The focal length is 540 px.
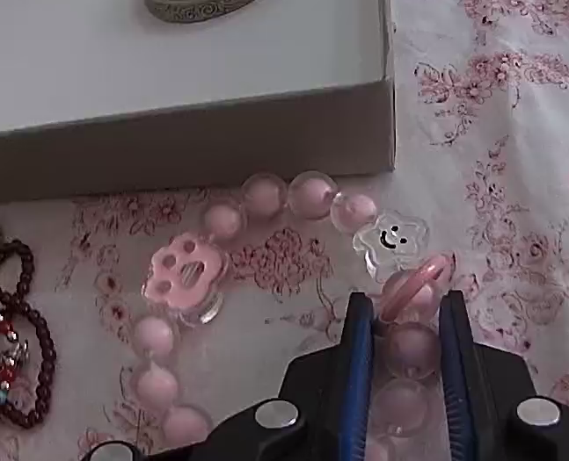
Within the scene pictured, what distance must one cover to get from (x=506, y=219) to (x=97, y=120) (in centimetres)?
11.4

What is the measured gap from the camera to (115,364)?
138 millimetres

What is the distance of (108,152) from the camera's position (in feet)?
0.487

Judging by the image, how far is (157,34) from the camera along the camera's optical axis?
0.697ft

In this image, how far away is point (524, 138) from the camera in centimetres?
15.0

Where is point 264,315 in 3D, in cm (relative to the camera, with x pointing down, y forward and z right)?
(2.2, 13.8, -0.6)

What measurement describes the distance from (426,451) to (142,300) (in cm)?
8.4

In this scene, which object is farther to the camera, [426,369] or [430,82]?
[430,82]

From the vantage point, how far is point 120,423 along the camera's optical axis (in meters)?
0.128

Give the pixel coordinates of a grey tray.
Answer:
(75,149)

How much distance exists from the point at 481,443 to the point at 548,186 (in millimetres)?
94

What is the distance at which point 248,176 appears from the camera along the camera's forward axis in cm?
15.5

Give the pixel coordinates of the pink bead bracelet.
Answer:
(198, 281)

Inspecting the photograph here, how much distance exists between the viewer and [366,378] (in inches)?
3.67

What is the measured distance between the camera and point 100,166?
0.507 ft

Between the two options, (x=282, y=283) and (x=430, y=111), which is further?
(x=430, y=111)

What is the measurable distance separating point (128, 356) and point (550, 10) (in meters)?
0.195

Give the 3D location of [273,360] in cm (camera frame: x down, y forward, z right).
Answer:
(3.2, 13.1, -0.4)

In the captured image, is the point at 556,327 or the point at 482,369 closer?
the point at 482,369
